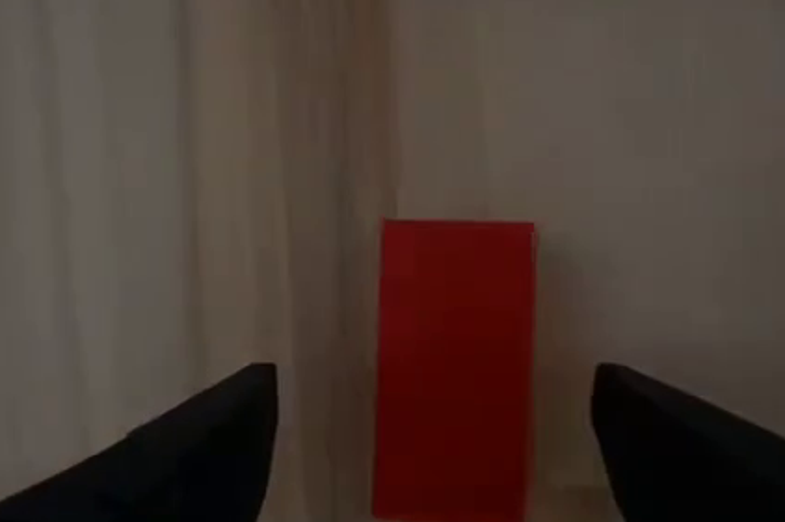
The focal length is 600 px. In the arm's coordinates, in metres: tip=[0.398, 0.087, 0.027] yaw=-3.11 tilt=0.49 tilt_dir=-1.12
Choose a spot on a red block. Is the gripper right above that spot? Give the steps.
Red block: pixel (456, 264)
Where the gripper would land: (447, 393)
Error right in the image ≈ 0.002 m
Error up in the image ≈ 0.024 m
Image right, in the arm's axes = (cos(yaw), sin(yaw)) = (cos(-3.11), sin(-3.11)) = (-1.000, -0.032)
Image up, in the arm's axes = (-sin(yaw), cos(yaw)) = (0.032, -1.000)
Move = error right * image right + error up * image up = 0.002 * (-1.000, -0.032) + 0.024 * (0.032, -1.000) = (-0.001, -0.024) m
New position = tip + move = (0.398, 0.087) + (-0.001, -0.024) = (0.397, 0.063) m
Distance to move = sqrt((-0.001)^2 + (-0.024)^2) = 0.024 m
Lined up (within 0.02 m)? 0.024 >= 0.02, so no
